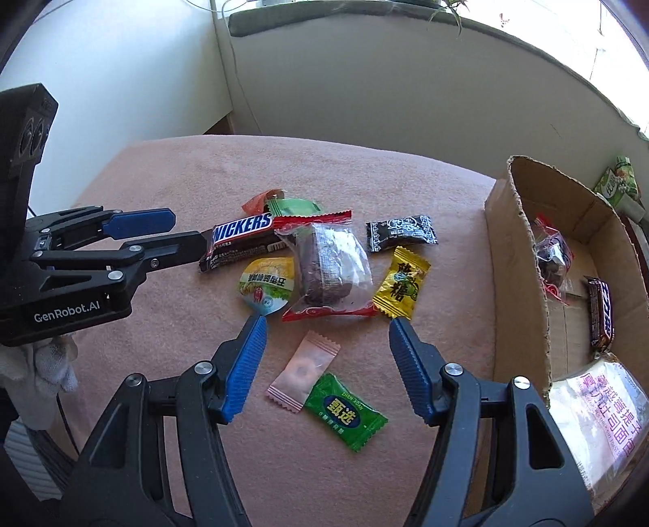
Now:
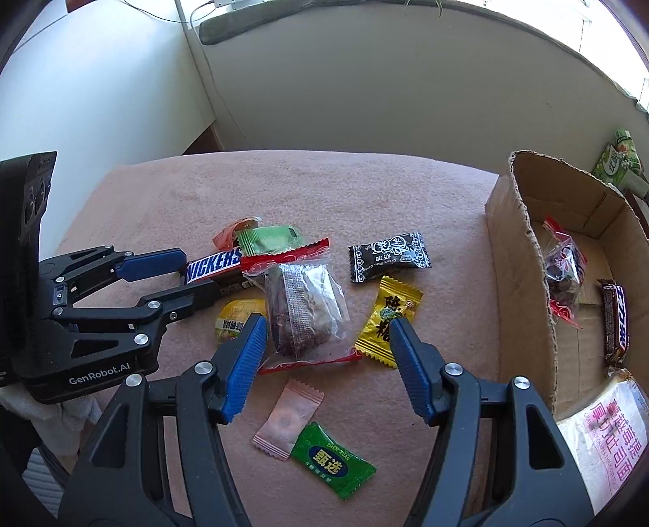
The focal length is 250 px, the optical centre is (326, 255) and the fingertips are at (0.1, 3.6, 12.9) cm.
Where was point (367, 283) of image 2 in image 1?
[382, 252]
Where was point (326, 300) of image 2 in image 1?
[351, 255]
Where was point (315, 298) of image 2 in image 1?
[342, 252]
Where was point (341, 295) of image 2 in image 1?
[363, 254]
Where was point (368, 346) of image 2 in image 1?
[382, 303]
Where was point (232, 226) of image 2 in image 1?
[262, 194]
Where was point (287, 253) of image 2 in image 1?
[316, 217]
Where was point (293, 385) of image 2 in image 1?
[311, 337]
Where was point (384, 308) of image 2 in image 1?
[397, 272]
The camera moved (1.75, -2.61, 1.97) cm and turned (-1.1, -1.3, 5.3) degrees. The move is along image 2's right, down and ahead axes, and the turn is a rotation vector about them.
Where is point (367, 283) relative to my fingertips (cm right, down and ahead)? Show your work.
In image 1: (382, 252)
Lens distortion: small
Corrected for the turn = (382, 252) rotated by (1.1, 1.3, -5.3) degrees = (387, 242)
Shift in y = 242 - 283 = -41 px
Pixels from centre = 242 - 255 = -13 px
Depth = (focal length × move down - pixels from centre × move ahead) / shift = (250 × (-2.61) - (-13) × 1.97) / (-41) = (-652.5 - (-25.61)) / (-41) = -626.89 / (-41) = 15.3 cm
Right of the camera = (x - centre x) × depth / focal length = (367 - 326) × 15.3 / 250 = 2.5 cm
Down from the camera = (y - centre y) × depth / focal length = (283 - 255) × 15.3 / 250 = 1.7 cm
Offset = (right, down, depth) - fingertips = (2.5, 1.7, 15.3) - (0.1, 3.6, 12.9) = (2.4, -1.9, 2.4) cm
Between the fingers? no
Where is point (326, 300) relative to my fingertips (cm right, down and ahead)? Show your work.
In image 1: (351, 255)
Lens distortion: small
Corrected for the turn = (351, 255) rotated by (1.1, 1.3, -5.3) degrees = (356, 248)
Shift in y = 248 - 300 = -52 px
Pixels from centre = 248 - 255 = -7 px
Depth = (focal length × move down - pixels from centre × move ahead) / shift = (250 × (-2.61) - (-7) × 1.97) / (-52) = (-652.5 - (-13.79)) / (-52) = -638.71 / (-52) = 12.3 cm
Right of the camera = (x - centre x) × depth / focal length = (326 - 326) × 12.3 / 250 = 0.0 cm
Down from the camera = (y - centre y) × depth / focal length = (300 - 255) × 12.3 / 250 = 2.2 cm
Offset = (right, down, depth) - fingertips = (0.0, 2.2, 12.3) - (0.1, 3.6, 12.9) = (-0.1, -1.4, -0.6) cm
Between the fingers? maybe
